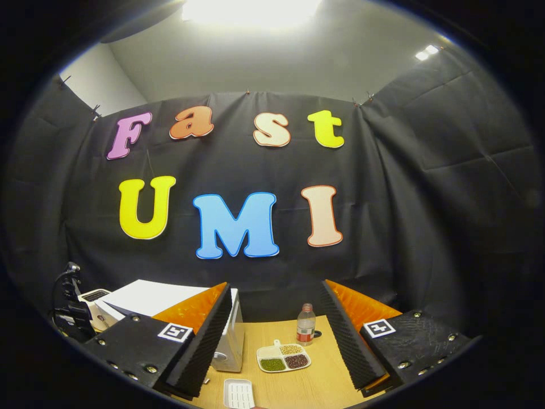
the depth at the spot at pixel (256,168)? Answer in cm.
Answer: 77.9 centimetres.
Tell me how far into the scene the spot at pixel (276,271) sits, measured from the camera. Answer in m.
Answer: 0.707 metres.
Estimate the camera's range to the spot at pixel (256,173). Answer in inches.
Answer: 30.5 inches.
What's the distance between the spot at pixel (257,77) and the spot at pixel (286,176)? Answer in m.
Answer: 1.679 metres.
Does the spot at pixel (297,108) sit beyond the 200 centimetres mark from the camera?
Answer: Nope.
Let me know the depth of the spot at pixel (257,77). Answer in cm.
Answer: 155.2 centimetres.
